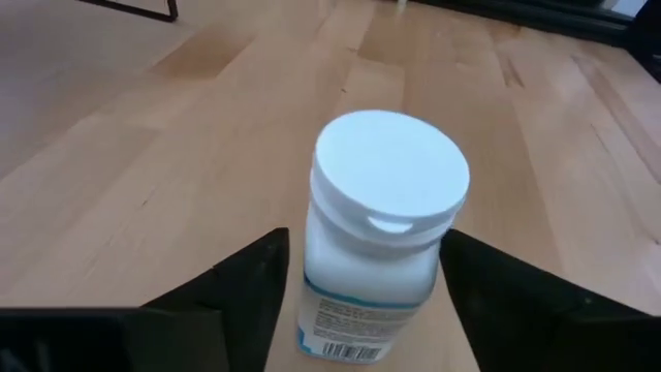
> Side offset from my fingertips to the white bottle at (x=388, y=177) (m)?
right: 0.003 meters
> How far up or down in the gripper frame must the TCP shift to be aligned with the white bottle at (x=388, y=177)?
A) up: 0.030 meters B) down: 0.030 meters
A)
